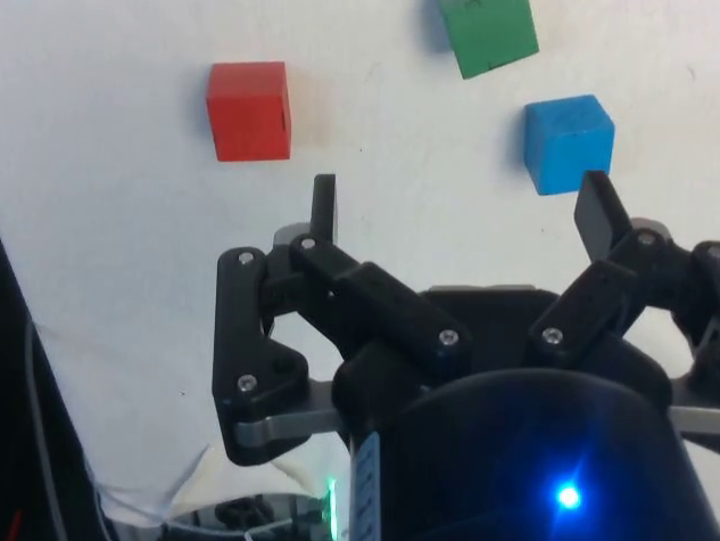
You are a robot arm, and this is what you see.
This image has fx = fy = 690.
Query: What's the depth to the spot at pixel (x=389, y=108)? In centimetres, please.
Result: Roughly 51.4 centimeters.
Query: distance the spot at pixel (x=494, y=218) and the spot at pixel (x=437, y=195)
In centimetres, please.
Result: Roughly 5.5 centimeters.
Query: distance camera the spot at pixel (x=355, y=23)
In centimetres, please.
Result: Roughly 47.3 centimeters.
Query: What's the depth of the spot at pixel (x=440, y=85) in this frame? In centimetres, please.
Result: Roughly 50.3 centimeters.
